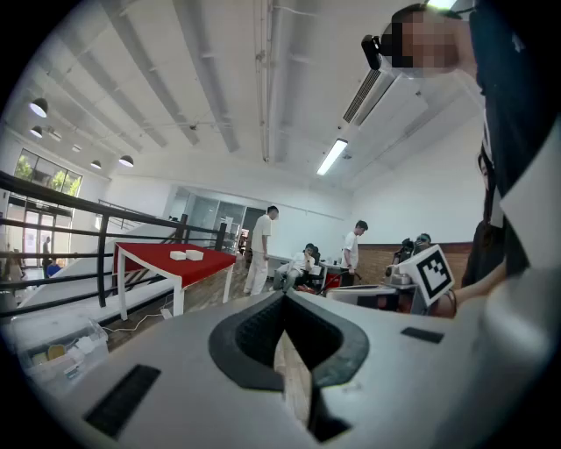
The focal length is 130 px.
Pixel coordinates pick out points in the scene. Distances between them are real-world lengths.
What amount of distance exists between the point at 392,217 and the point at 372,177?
1.268 metres

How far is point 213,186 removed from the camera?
3.724 meters

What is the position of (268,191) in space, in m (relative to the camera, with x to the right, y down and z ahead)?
(-0.366, -0.924, 3.784)

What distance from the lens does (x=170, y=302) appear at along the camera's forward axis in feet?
4.167

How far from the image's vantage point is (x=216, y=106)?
225.8 cm

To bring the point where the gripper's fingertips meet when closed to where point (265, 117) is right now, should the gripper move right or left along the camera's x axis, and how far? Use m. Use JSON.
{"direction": "left", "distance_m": 0.336}

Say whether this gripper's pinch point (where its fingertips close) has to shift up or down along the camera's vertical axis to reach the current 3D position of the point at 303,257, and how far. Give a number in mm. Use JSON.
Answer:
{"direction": "down", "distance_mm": 713}

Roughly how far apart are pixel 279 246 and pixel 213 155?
3.692m

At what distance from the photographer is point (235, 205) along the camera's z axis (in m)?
5.564

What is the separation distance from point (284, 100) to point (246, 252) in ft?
19.689

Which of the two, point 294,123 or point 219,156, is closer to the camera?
point 294,123

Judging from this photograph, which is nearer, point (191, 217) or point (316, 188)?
point (316, 188)

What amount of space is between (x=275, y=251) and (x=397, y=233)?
2.930 meters

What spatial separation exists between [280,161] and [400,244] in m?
3.736

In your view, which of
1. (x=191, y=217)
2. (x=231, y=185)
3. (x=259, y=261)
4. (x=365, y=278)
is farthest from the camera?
(x=191, y=217)

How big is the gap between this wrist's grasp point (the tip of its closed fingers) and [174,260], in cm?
117.7

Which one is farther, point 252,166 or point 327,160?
point 252,166

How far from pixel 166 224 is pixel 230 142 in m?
3.158

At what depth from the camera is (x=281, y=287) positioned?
256.4 cm

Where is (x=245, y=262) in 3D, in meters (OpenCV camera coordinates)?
(-1.349, 1.510, 4.840)

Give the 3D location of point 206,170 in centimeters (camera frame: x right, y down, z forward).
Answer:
(-242.5, -171.1, 379.2)

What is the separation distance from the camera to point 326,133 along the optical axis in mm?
2411

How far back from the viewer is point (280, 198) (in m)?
3.774

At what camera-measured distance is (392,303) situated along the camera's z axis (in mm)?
139

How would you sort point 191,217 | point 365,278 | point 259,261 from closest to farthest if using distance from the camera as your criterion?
point 259,261 < point 365,278 < point 191,217

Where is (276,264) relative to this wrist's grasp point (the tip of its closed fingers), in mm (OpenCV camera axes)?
(-136, 1083, 3428)

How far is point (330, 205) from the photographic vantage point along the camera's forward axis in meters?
3.848
